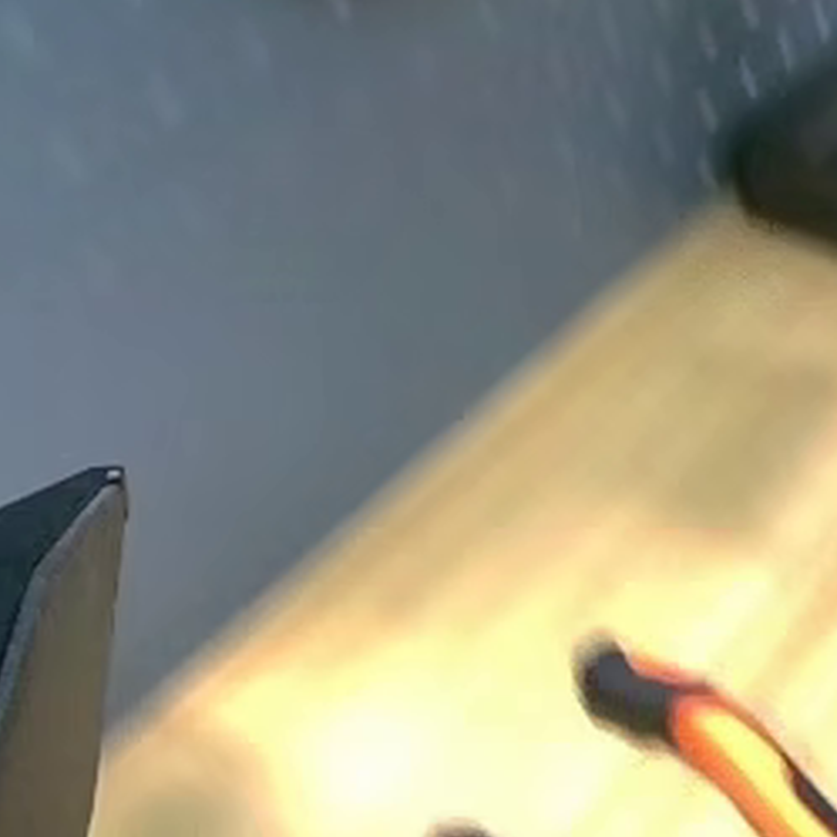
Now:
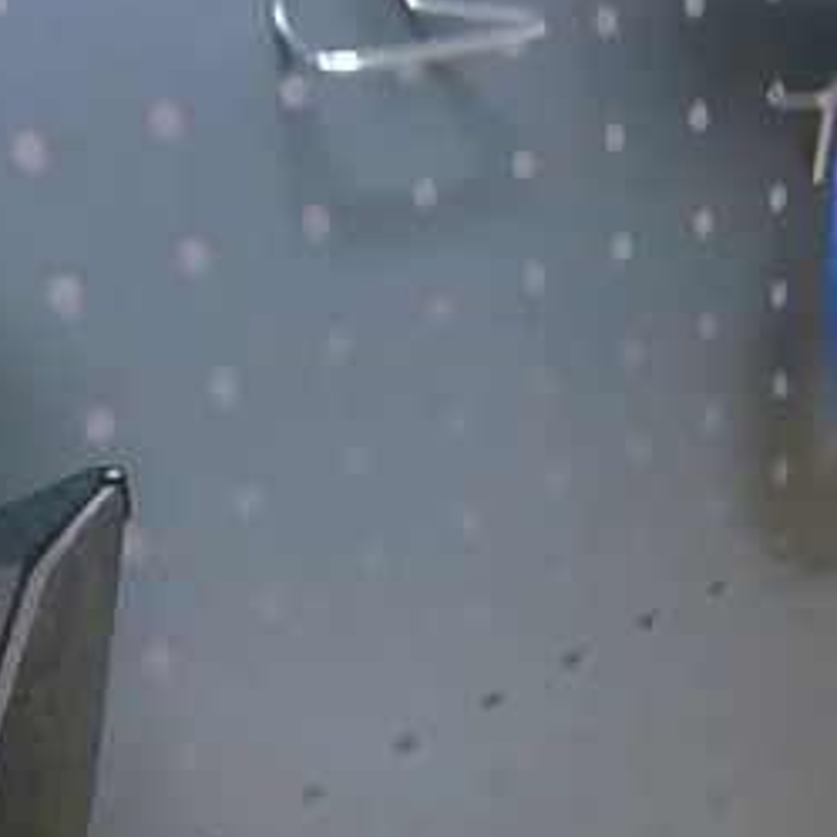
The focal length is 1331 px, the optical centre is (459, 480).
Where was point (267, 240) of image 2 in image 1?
out of view
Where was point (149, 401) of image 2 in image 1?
out of view
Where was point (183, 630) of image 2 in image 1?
out of view
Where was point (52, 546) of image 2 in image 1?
on the gripper
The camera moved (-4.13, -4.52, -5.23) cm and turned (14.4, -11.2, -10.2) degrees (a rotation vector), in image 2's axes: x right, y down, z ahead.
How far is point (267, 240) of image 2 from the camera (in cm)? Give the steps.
Same point in image 1: out of view, so can't triangulate
Depth ≈ 23.5 cm
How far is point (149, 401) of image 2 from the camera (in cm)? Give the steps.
Same point in image 1: out of view, so can't triangulate
Depth ≈ 22.9 cm
